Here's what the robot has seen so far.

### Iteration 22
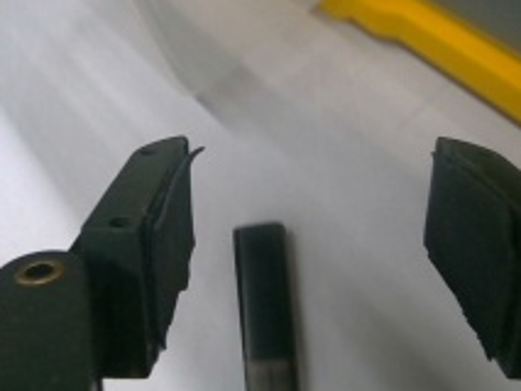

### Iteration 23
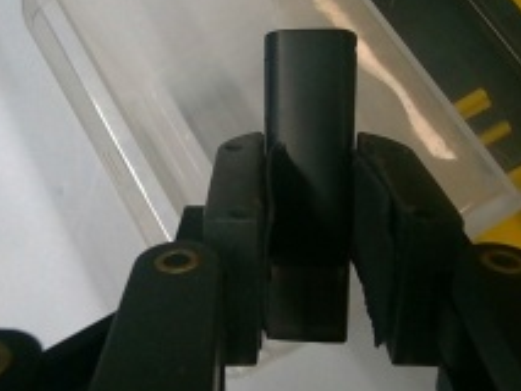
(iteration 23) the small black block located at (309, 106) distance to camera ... 91 millimetres
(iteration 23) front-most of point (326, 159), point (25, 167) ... point (326, 159)
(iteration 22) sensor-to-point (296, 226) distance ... 193 millimetres
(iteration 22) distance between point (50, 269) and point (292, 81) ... 168 millimetres
